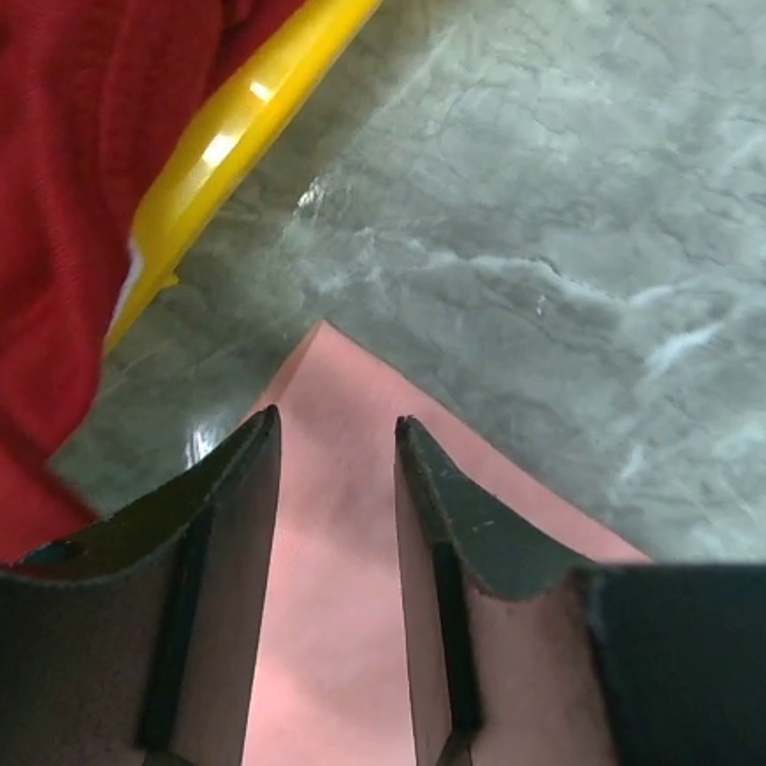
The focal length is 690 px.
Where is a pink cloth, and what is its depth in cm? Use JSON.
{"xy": [329, 703], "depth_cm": 19.2}
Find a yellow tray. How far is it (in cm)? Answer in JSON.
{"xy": [248, 111], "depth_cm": 10.3}
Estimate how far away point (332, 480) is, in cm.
18.1
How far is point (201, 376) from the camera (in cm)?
17.6
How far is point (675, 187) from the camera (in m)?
0.170
